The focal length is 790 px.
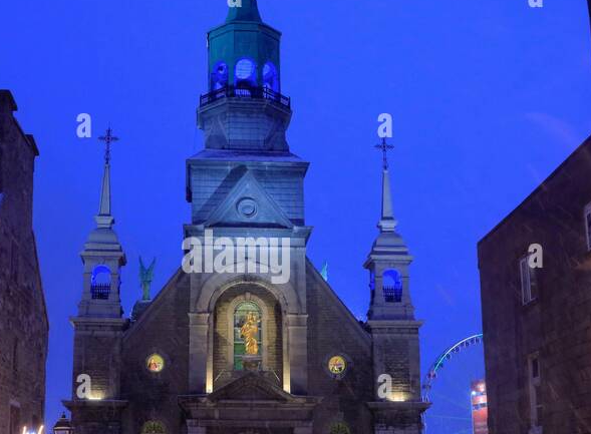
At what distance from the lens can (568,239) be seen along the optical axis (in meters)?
19.9

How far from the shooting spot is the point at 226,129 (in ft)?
155

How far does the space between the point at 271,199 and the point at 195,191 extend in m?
5.22

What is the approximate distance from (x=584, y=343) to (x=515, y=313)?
14.2 feet

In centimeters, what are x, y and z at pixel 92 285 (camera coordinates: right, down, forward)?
(-1036, 348, 3978)

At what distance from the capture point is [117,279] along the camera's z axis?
4065 cm

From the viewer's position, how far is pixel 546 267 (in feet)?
69.1

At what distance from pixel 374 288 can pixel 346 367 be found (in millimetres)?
4803

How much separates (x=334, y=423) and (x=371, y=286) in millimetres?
8634

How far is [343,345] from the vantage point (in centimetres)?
3954

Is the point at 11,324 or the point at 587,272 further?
the point at 11,324

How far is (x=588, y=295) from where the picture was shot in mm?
18625

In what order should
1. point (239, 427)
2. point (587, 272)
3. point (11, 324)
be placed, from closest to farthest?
point (587, 272) < point (11, 324) < point (239, 427)

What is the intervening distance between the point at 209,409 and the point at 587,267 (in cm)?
2161

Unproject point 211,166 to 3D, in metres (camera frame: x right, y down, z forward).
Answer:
(-4.80, -2.76, 45.16)

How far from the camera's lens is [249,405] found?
36.3 metres

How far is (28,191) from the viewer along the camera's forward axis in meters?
24.5

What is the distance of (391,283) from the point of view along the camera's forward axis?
4114cm

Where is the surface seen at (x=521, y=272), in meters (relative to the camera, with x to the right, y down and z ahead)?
(6.31, 1.60, 22.86)

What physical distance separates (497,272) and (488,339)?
2.17 meters

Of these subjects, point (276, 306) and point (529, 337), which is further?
point (276, 306)

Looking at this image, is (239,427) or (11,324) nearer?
(11,324)

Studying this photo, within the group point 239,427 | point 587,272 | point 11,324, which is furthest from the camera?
point 239,427
